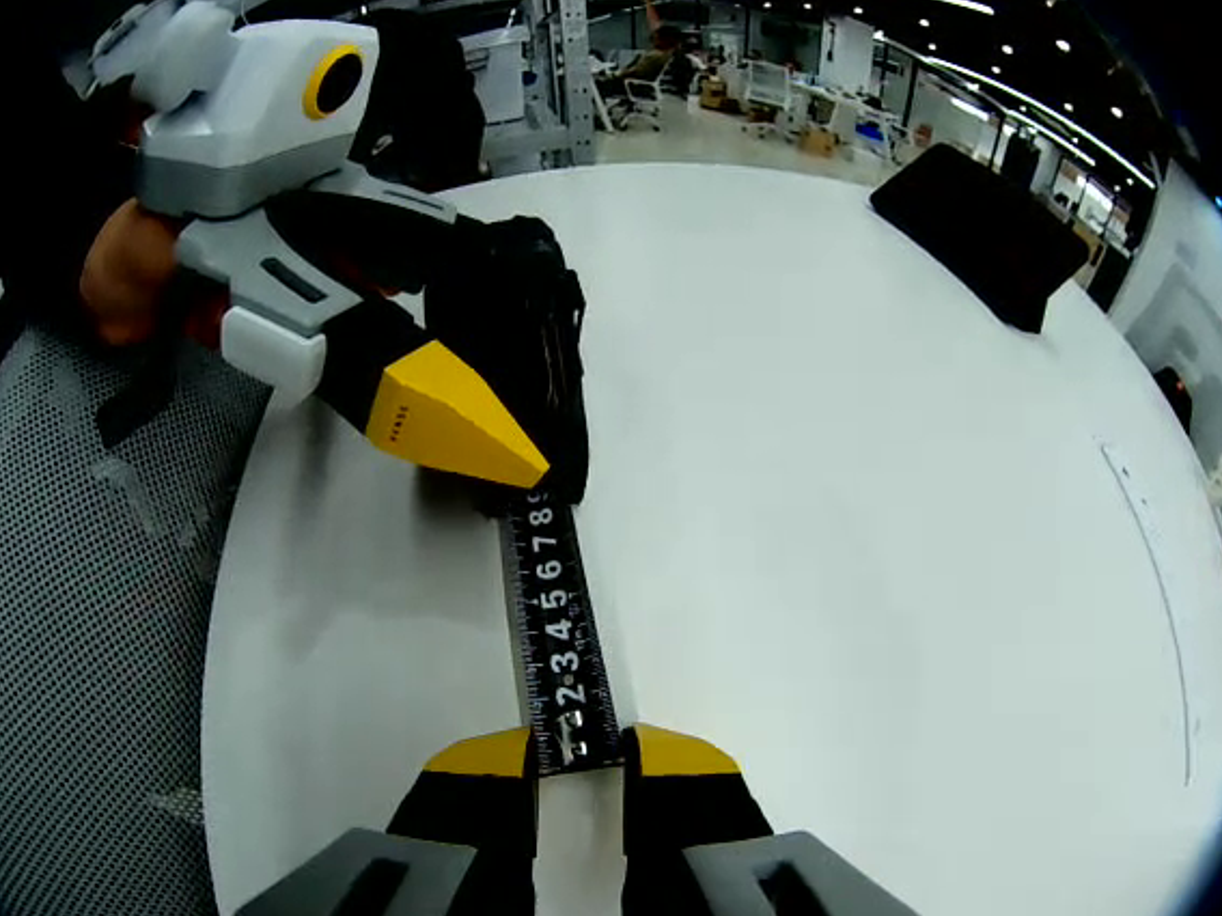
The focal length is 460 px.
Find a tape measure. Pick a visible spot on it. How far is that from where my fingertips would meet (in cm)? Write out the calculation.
Where the fingertips would meet: at (595, 710), depth: about 12.5 cm
Tape measure: at (574, 729), depth: about 10.5 cm
Forward = object depth - fingertip depth = 10.5 - 12.5 = -2.0 cm
Right of the fingertips: about -0.6 cm
Down from the fingertips: about -0.4 cm
Distance = sqrt(forward^2 + right^2 + down^2) = sqrt((-2.0)^2 + (-0.6)^2 + (-0.4)^2) = 2.1 cm
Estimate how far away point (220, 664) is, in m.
0.137
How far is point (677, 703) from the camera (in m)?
0.129
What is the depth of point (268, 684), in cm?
13.4
